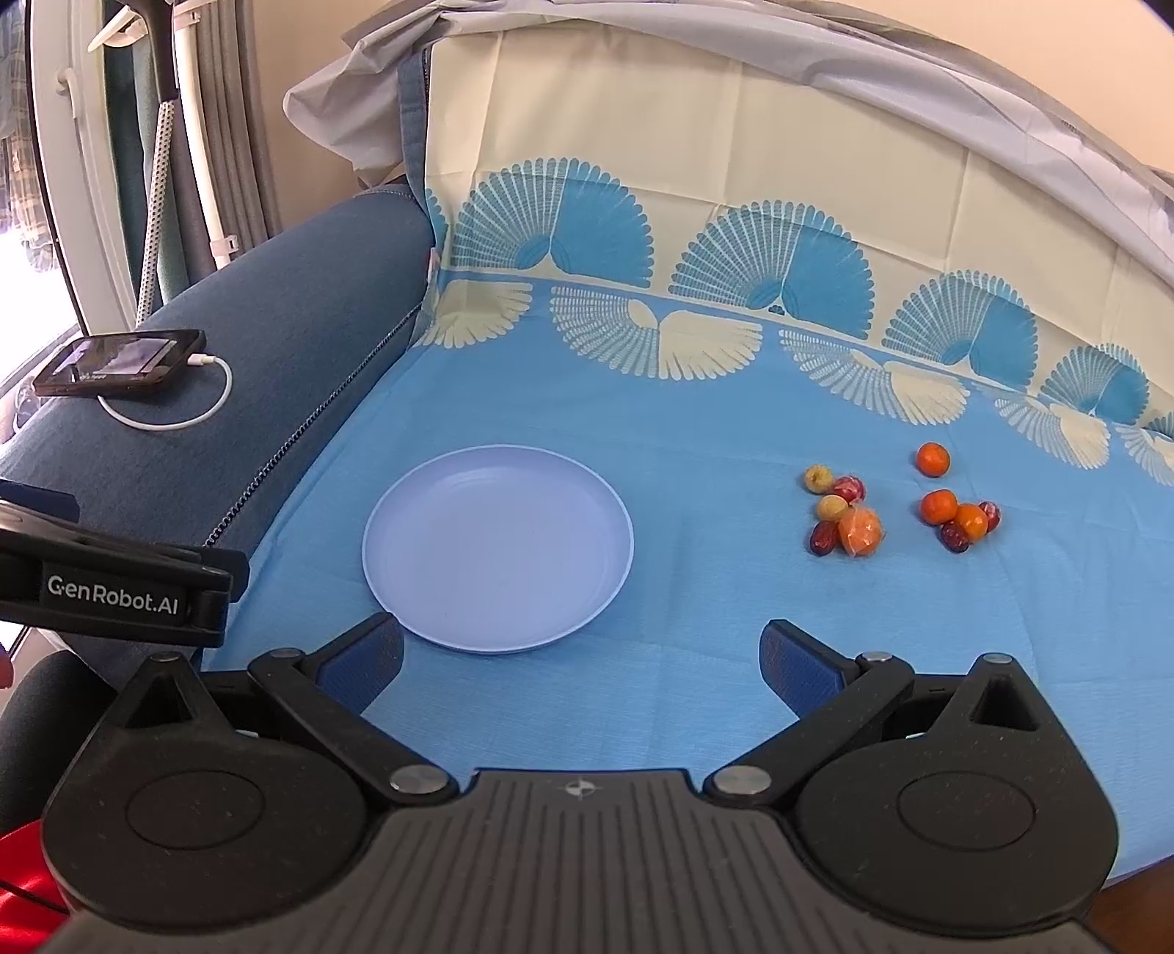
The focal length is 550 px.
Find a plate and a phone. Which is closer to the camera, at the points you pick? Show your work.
Plate: at (499, 548), depth ≈ 41.0 cm
Phone: at (136, 362), depth ≈ 29.7 cm
Depths: 29.7 < 41.0
Closer: phone
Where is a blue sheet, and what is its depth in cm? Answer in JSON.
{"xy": [658, 684], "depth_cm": 33.6}
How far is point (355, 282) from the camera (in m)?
0.52
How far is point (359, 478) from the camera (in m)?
0.46
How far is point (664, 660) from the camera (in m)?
0.35
